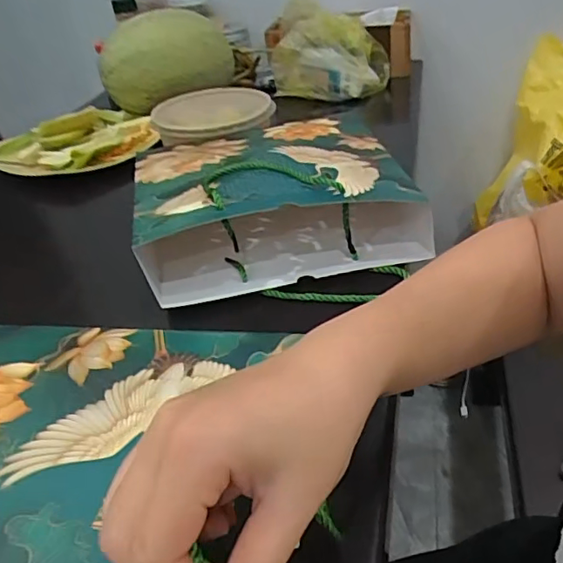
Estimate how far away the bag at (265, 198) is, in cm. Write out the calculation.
Edge pixels: (132, 249), (424, 194)
Real size ≈ 29.4 cm
Apparent size = √((424 − 132)² + (249 − 194)²) = 297 px
Focal length ≈ 540 px
Distance = focal length × real size ÷ apparent size = 540 × 29.4 ÷ 297 = 53.5 cm
